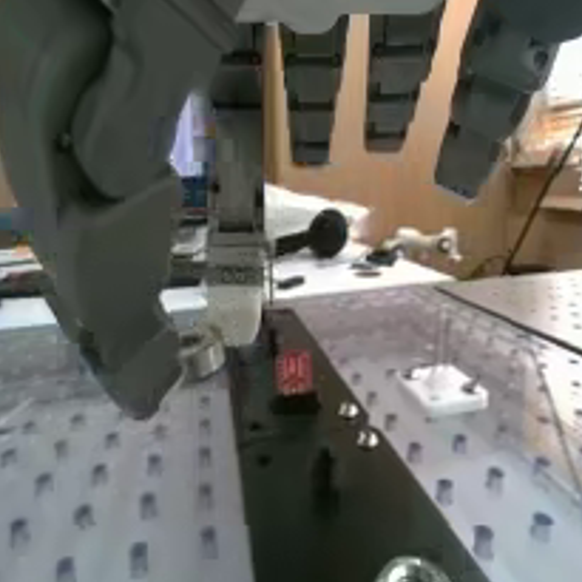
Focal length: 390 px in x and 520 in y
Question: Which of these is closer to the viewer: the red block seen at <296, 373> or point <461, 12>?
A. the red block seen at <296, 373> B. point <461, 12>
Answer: A.

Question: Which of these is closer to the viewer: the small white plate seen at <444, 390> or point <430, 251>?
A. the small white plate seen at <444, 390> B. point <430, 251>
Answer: A.

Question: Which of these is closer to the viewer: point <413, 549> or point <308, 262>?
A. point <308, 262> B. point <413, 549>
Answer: B.

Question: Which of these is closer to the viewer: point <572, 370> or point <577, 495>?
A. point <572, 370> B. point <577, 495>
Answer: B.

